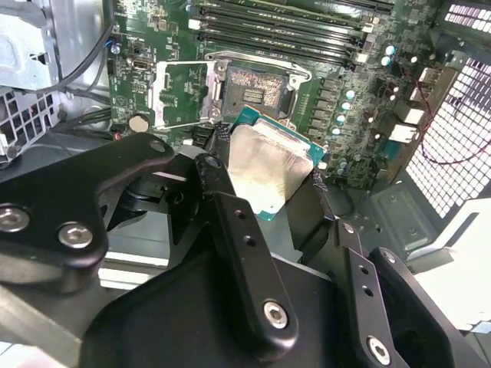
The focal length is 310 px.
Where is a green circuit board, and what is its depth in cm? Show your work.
Pixel: (171, 80)
Opposite edges: (110, 94), (406, 94)
Size in pixels = 406 - 110 = 296 px
True size ≈ 29.3 cm
Depth = focal length · true size / size in pixels = 310 · 29.3 / 296 = 30.7 cm
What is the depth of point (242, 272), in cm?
6.7
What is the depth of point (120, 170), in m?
0.08
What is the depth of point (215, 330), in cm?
6.1
